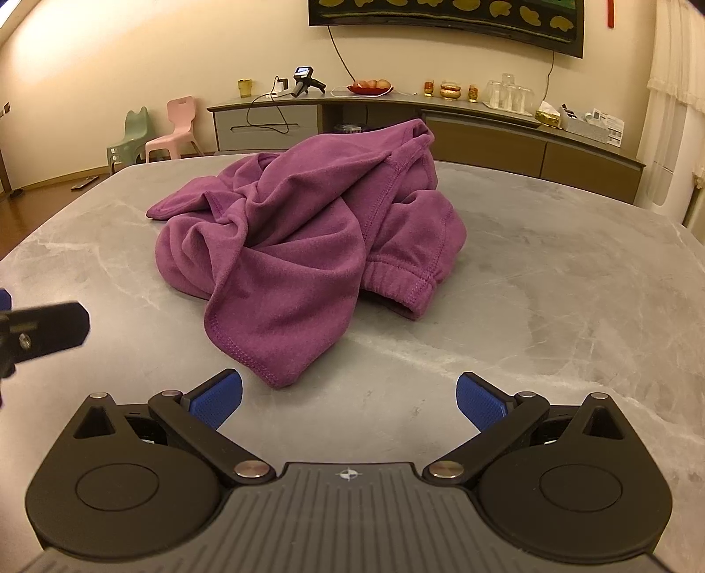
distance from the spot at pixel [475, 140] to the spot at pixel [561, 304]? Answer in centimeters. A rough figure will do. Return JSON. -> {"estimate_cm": 137}
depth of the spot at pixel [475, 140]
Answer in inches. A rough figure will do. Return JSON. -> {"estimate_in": 52}
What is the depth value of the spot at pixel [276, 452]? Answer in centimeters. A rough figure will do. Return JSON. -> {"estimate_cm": 15}
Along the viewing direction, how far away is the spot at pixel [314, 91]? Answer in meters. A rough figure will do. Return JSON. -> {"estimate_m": 1.53}
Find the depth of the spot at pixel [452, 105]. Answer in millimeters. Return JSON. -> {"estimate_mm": 1310}
